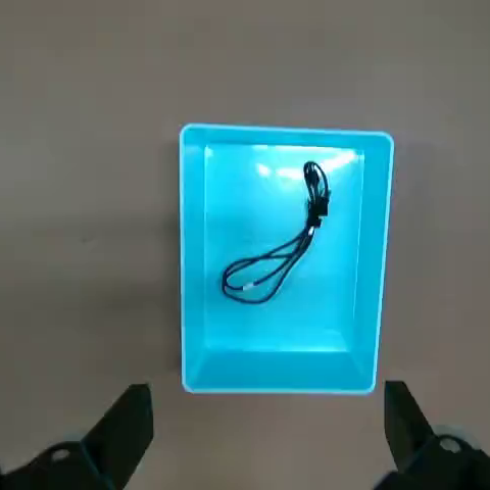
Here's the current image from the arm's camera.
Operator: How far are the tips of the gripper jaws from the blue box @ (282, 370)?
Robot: 0.402 metres
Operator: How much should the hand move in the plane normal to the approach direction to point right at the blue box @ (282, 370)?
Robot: 0.008 metres left / 0.158 metres down
